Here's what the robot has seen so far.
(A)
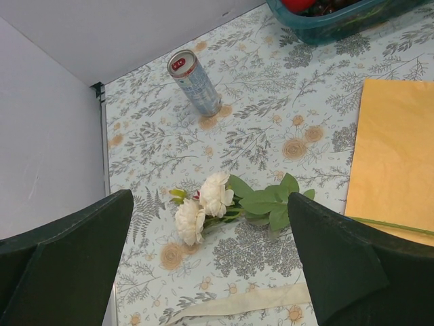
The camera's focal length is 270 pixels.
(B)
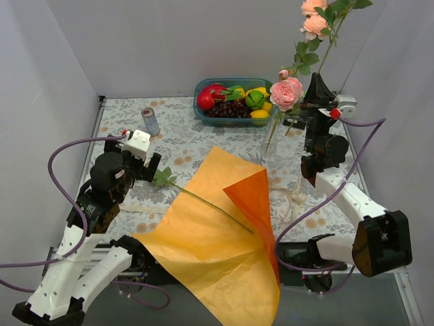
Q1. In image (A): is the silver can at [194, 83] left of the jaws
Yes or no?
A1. yes

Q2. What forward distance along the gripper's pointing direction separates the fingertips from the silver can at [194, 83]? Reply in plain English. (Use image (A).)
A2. The approach-axis offset between the TCP and the silver can at [194, 83] is 31.1 cm.

